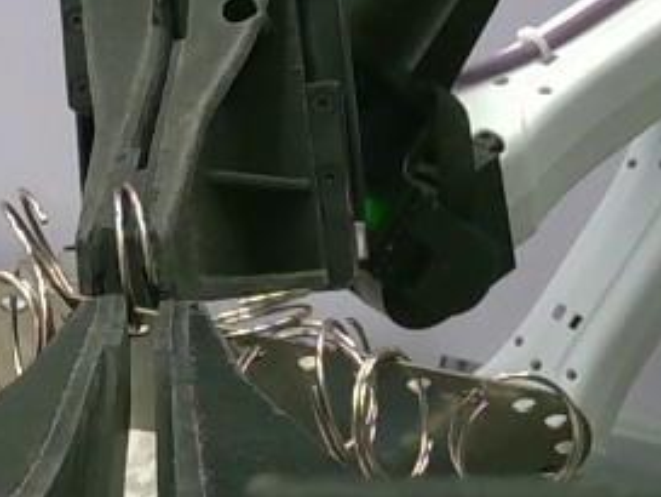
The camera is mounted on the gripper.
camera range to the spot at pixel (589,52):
40.2 centimetres
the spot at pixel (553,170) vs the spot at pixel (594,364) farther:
the spot at pixel (594,364)
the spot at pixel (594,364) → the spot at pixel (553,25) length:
17.3 centimetres
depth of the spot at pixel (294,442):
9.2 centimetres
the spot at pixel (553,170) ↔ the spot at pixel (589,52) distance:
5.2 centimetres
